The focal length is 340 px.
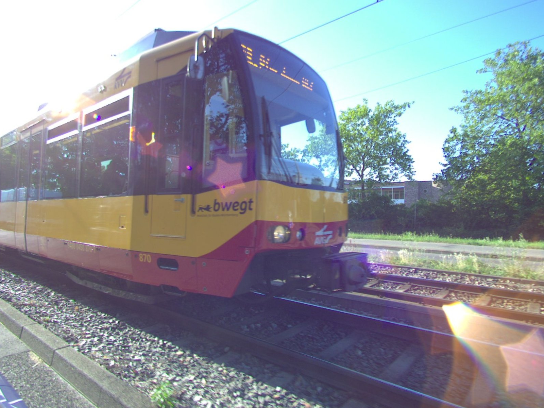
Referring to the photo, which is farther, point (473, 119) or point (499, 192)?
point (499, 192)

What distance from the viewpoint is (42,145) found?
6330mm

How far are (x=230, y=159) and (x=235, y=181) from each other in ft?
1.29

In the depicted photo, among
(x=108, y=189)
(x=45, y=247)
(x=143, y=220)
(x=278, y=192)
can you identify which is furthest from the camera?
(x=45, y=247)

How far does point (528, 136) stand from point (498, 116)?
2.85 m

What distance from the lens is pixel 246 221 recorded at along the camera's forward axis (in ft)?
10.8

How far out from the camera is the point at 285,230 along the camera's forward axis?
3412 mm

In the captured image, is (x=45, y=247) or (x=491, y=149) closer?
(x=45, y=247)

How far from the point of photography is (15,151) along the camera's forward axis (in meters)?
7.22

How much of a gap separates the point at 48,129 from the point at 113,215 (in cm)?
314

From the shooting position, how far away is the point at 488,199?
26115 millimetres

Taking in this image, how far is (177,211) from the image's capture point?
142 inches

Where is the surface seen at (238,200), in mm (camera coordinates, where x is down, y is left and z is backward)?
(-30, 333, -3315)

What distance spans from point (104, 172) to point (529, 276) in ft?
27.1

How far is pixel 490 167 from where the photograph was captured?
27.6 meters

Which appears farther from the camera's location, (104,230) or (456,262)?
(456,262)

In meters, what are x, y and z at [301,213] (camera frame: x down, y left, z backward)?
(0.10, -0.29, -3.47)

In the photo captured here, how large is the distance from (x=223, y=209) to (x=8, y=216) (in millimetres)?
6847

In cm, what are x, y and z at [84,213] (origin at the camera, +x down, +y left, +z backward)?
(13, 275, -485)

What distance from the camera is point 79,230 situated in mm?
4951

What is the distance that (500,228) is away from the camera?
25.2 m

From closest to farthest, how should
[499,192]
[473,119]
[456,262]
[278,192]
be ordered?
1. [278,192]
2. [456,262]
3. [473,119]
4. [499,192]

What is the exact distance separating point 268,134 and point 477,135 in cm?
2965
